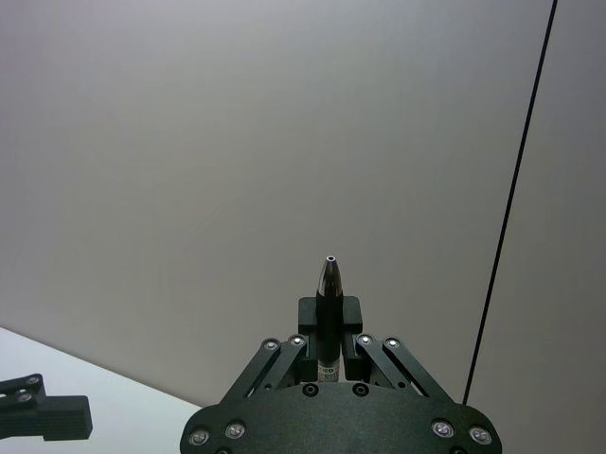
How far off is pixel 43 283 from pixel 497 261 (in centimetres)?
64.5

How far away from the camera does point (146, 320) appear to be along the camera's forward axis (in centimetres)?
52.4

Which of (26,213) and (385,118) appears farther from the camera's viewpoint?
(26,213)

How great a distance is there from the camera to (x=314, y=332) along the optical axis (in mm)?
151

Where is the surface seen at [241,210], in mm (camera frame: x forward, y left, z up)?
(486, 82, 22)

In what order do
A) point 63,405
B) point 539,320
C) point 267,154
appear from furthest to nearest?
point 267,154
point 539,320
point 63,405

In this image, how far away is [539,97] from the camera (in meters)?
0.393

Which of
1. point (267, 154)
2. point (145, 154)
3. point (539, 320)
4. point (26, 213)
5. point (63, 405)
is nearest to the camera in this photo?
point (63, 405)

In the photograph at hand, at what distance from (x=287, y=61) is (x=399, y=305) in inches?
13.02

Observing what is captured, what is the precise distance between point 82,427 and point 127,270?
0.406 m

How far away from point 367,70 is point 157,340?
453mm

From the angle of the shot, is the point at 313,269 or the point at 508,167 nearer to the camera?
the point at 508,167

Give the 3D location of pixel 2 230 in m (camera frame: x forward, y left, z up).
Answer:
(0.599, 0.492, -0.005)

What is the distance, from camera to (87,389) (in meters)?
0.480

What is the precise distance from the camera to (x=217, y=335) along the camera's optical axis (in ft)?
1.623

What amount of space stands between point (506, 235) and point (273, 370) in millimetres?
356

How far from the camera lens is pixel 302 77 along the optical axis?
465mm

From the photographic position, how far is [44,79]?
1.895ft

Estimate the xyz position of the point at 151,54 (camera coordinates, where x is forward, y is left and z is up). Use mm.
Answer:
(525, 219, 246)

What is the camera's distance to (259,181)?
479mm

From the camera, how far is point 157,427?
1.429ft

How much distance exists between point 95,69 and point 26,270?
1.091ft

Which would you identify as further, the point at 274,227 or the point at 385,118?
the point at 274,227
